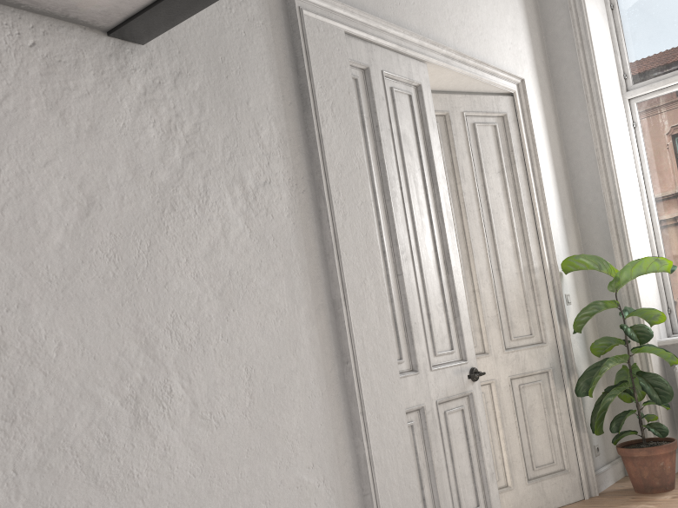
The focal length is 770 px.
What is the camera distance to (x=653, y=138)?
19.5ft

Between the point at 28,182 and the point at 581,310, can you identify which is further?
the point at 581,310

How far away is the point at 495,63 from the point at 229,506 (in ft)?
11.8

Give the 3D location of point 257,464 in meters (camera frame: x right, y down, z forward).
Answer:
(-0.31, 0.80, 2.91)

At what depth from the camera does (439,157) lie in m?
4.45

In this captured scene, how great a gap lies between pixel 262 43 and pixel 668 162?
3770 mm

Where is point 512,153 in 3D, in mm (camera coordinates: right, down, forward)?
(1191, -692, 5272)

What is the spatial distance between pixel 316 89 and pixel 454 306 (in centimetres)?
144

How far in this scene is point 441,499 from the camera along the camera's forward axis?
12.4ft

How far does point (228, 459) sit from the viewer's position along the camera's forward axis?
2.81 metres

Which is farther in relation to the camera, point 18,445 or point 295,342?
point 295,342

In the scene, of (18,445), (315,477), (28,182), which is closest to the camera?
(18,445)

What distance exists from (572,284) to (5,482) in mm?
4247

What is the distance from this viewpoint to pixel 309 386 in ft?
10.5

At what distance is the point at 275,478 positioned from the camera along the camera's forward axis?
9.74ft

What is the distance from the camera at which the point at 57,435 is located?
7.70 ft

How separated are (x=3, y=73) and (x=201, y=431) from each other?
1336 millimetres

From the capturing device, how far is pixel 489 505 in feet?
13.6

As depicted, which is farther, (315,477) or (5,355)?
(315,477)

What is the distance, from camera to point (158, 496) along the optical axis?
2.56m

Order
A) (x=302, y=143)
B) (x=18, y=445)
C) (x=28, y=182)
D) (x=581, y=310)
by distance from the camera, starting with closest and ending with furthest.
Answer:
1. (x=18, y=445)
2. (x=28, y=182)
3. (x=302, y=143)
4. (x=581, y=310)

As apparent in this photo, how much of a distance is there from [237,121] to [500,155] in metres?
2.53

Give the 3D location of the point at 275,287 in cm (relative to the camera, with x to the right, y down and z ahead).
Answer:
(-26, 14, 318)
